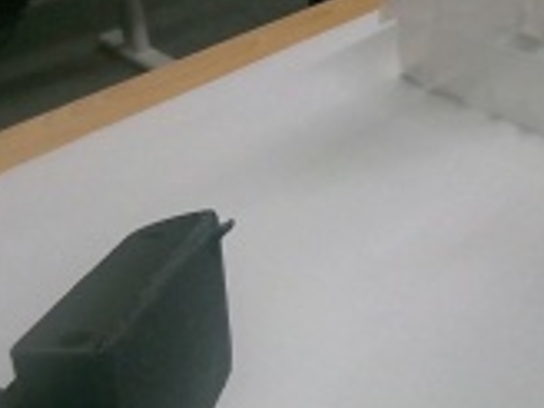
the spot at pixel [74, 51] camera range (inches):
83.5
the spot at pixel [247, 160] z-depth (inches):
17.6
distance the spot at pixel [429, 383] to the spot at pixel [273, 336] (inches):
2.9
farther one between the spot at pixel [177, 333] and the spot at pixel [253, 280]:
spot at pixel [253, 280]
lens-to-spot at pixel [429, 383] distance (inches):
11.8
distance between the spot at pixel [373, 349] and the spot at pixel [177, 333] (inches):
9.4
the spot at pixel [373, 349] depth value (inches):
12.5
